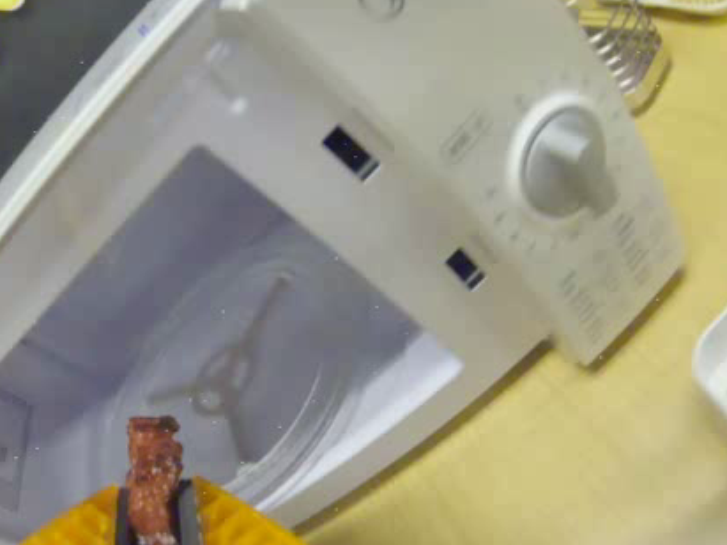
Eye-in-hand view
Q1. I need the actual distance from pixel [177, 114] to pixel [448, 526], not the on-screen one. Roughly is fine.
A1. 270 mm

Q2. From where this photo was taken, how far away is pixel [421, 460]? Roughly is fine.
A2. 324 mm

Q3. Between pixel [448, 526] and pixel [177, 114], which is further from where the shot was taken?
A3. pixel [448, 526]

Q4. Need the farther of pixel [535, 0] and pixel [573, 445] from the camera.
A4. pixel [573, 445]

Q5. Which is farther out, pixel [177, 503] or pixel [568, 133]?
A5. pixel [568, 133]

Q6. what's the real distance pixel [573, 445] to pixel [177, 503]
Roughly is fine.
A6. 220 mm

